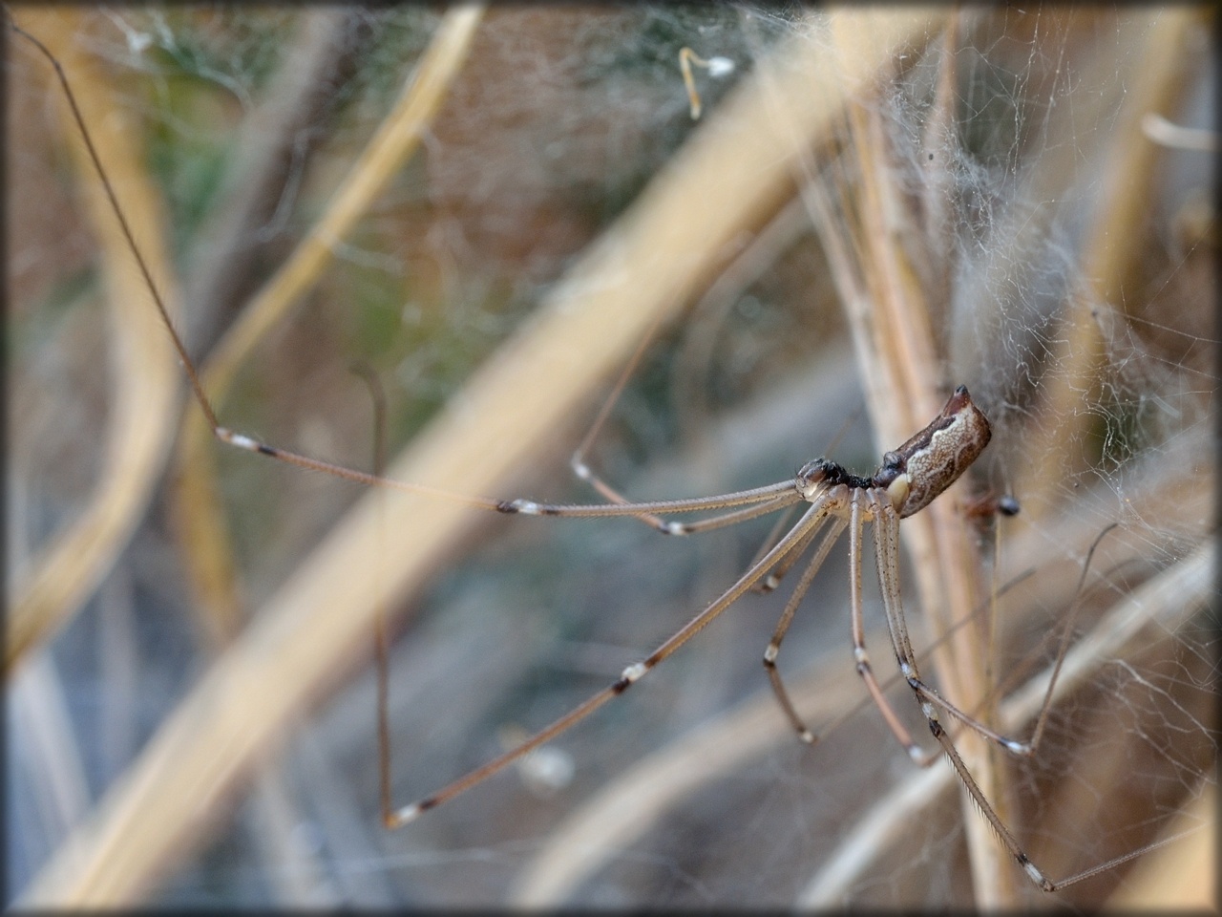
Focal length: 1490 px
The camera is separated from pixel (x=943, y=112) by 41 millimetres.
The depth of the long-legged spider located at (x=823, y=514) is 46 millimetres.
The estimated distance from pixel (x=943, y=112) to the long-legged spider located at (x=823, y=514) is 12 millimetres.
